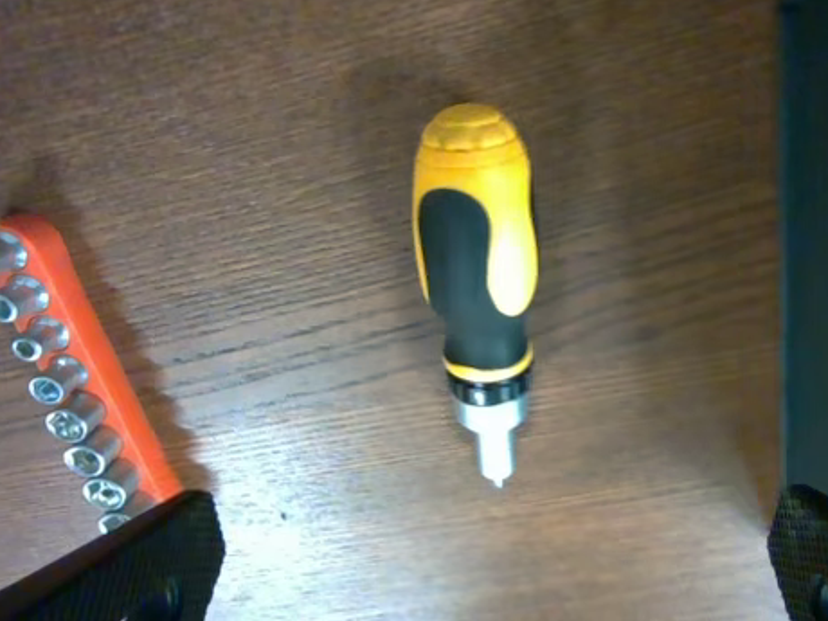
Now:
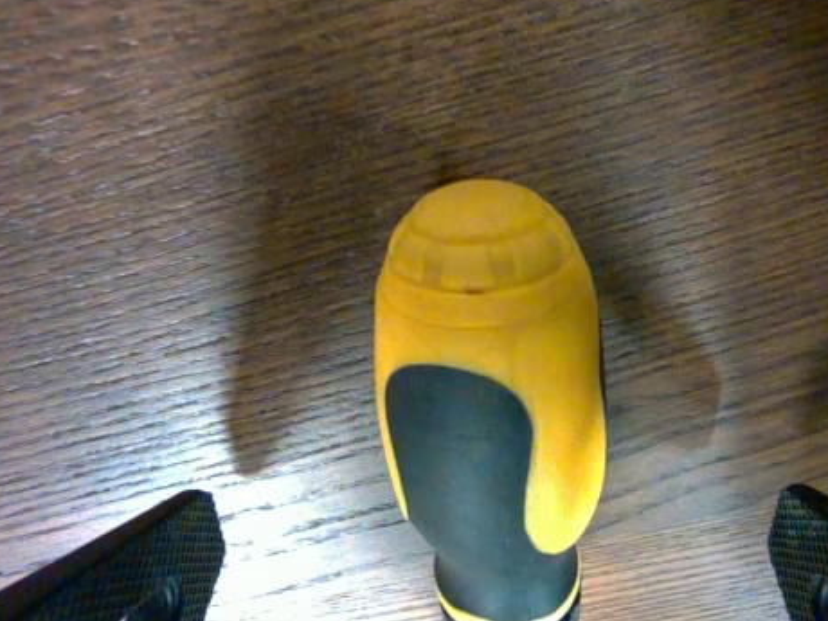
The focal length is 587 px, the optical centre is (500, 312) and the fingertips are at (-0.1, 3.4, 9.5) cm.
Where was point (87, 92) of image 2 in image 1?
[267, 58]
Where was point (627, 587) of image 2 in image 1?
[572, 397]
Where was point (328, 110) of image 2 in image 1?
[393, 70]
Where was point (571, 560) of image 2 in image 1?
[520, 326]
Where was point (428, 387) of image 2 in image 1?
[439, 200]
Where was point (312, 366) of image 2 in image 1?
[376, 224]
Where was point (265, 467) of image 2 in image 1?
[345, 291]
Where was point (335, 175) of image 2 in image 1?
[396, 107]
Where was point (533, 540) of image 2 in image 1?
[495, 302]
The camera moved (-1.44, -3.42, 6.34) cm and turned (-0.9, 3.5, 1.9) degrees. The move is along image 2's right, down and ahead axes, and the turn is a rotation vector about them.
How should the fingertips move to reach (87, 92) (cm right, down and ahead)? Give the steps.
Same point in image 1: (267, 58)
Lens distortion: small
With the camera's turn undone = (267, 58) rotated by (0.9, -3.5, -1.9) degrees = (214, 49)
Disparity in x = 214 - 87 = 127 px
Pixels from centre = 214 - 500 = -286 px
Depth = (focal length * move right - pixels from centre * move ahead) / disparity = (587 * (-1.44) - (-286) * 6.34) / 127 = (-845.28 - (-1813.24)) / 127 = 967.96 / 127 = 7.6 cm
Right of the camera = (x - centre x) * depth / focal length = (87 - 500) * 7.6 / 587 = -5.3 cm
Down from the camera = (y - centre y) * depth / focal length = (92 - 312) * 7.6 / 587 = -2.8 cm
From the fingertips = (right, down, depth) - fingertips = (-5.3, -2.8, 7.6) - (-0.1, 3.4, 9.5) = (-5.2, -6.2, -1.9) cm
Between the fingers? no
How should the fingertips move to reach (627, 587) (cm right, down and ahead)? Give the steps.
Same point in image 1: (572, 397)
Lens distortion: small
With the camera's turn undone = (572, 397) rotated by (0.9, -3.5, -1.9) degrees = (538, 385)
Disparity in y = 385 - 587 = -202 px
Pixels from centre = 385 - 312 = 73 px
Depth = (focal length * move down - pixels from centre * move ahead) / disparity = (587 * (-3.42) - 73 * 6.34) / (-202) = (-2007.54 - 462.82) / (-202) = -2470.36 / (-202) = 12.2 cm
Right of the camera = (x - centre x) * depth / focal length = (627 - 500) * 12.2 / 587 = 2.6 cm
Down from the camera = (y - centre y) * depth / focal length = (587 - 312) * 12.2 / 587 = 5.7 cm
From the fingertips = (right, down, depth) - fingertips = (2.6, 5.7, 12.2) - (-0.1, 3.4, 9.5) = (2.7, 2.3, 2.7) cm
Between the fingers? no
